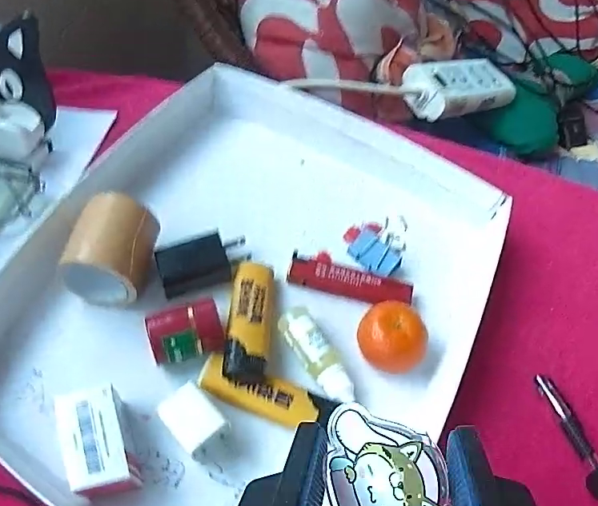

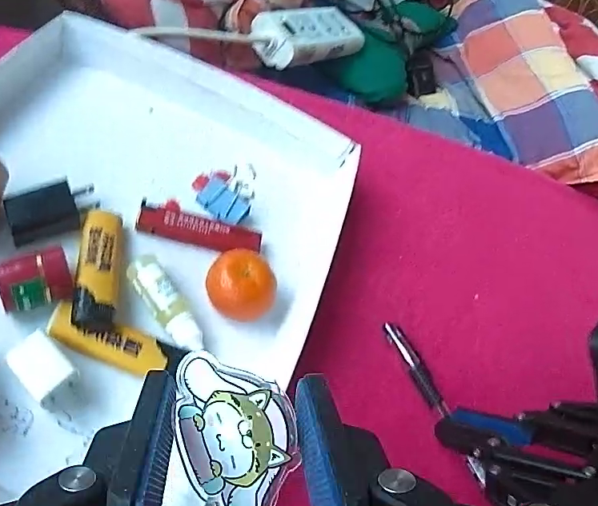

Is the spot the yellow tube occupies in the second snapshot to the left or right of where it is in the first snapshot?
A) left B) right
A
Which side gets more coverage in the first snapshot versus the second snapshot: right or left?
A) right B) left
B
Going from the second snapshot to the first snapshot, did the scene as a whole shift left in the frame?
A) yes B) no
B
